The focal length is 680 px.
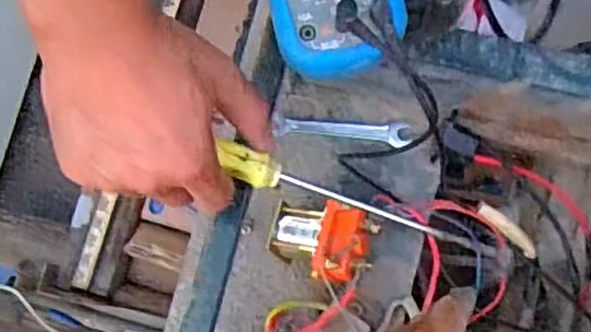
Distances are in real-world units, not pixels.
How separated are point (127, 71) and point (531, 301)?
38.4 centimetres

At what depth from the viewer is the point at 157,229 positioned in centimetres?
69.6

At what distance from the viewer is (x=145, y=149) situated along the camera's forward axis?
1.156 ft

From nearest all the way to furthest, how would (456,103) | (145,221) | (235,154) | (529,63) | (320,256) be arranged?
(235,154), (529,63), (320,256), (456,103), (145,221)

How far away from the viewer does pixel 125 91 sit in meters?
0.343

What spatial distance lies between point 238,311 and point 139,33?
1.000ft

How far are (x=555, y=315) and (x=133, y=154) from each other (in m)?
0.370

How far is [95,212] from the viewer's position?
0.690m

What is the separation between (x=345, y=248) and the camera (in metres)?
0.513

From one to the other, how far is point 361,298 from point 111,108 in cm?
29.6

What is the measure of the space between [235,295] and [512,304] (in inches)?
8.86

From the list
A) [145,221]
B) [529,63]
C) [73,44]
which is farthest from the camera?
[145,221]

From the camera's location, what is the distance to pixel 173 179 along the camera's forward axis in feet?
1.166

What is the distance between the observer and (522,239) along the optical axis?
524mm

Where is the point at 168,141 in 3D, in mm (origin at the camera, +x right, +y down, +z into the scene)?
(-66, -13, 350)

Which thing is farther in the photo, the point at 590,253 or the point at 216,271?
the point at 590,253

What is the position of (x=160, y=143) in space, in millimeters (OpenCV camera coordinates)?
(-71, -12, 350)

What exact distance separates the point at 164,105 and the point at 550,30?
0.384 metres

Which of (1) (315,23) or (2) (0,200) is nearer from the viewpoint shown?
(1) (315,23)

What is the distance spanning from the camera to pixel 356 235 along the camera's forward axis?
0.518 meters

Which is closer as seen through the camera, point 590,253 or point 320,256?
point 320,256

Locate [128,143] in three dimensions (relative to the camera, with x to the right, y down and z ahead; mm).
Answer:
(-88, -12, 352)

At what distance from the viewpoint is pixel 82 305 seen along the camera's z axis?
26.67 inches
